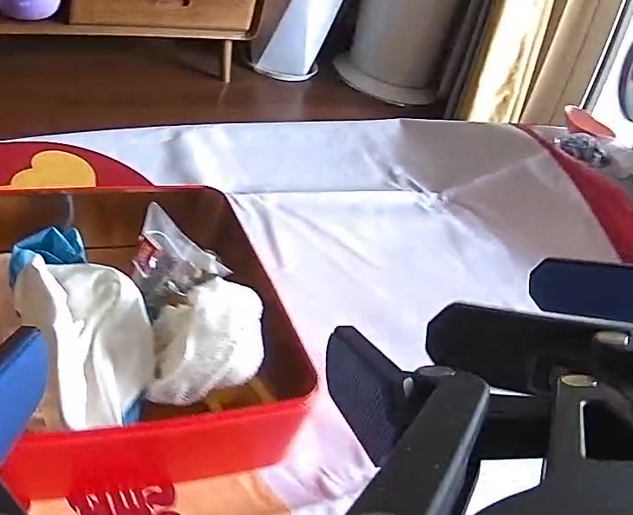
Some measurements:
> Tell me if the cream cloth at (100,344) is beyond 0.7 m from the camera.
No.
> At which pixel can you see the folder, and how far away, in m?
This photo doesn't show any folder.
> At which pixel can you see the red tin box, and how far away, in m?
(160,448), 0.296 m
